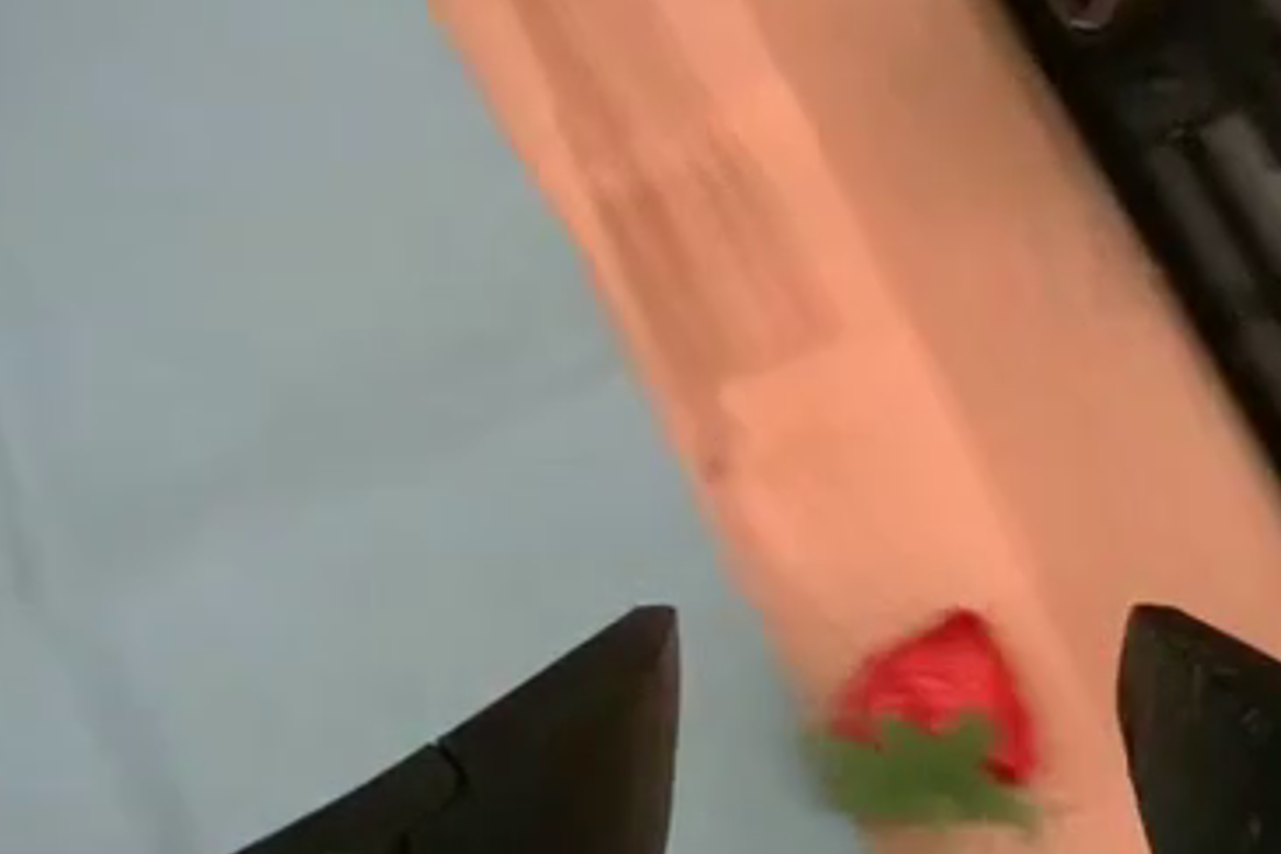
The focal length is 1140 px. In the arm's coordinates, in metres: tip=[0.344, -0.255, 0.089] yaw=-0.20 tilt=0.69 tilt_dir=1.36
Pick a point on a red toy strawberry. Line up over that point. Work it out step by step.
Red toy strawberry: pixel (922, 750)
Going straight down, the gripper lands at: (838, 743)
Error right in the image ≈ 0.012 m
Error up in the image ≈ -0.002 m
Image right, in the arm's axes = (cos(yaw), sin(yaw)) = (cos(-0.20), sin(-0.20)) = (0.980, -0.199)
Image up, in the arm's axes = (-sin(yaw), cos(yaw)) = (0.199, 0.980)
Move = error right × image right + error up × image up = 0.012 × (0.980, -0.199) + (-0.002) × (0.199, 0.980) = (0.011, -0.004) m
Goal = tip + move = (0.344, -0.255) + (0.011, -0.004) = (0.355, -0.259) m
Length of the move = √(0.011² + (-0.004)²) = 0.012 m
Lined up before the move (within 0.02 m)? 0.012 < 0.02, so yes
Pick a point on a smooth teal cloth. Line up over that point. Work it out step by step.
Smooth teal cloth: pixel (159, 474)
Going straight down, the gripper lands at: (838, 743)
Error right in the image ≈ -0.120 m
Error up in the image ≈ 0.049 m
Image right, in the arm's axes = (cos(yaw), sin(yaw)) = (cos(-0.20), sin(-0.20)) = (0.980, -0.199)
Image up, in the arm's axes = (-sin(yaw), cos(yaw)) = (0.199, 0.980)
Move = error right × image right + error up × image up = -0.120 × (0.980, -0.199) + 0.049 × (0.199, 0.980) = (-0.108, 0.072) m
Goal = tip + move = (0.344, -0.255) + (-0.108, 0.072) = (0.236, -0.183) m
Length of the move = √((-0.108)² + 0.072²) = 0.130 m
Lined up before the move (within 0.02 m)? 0.130 ≥ 0.02, so no
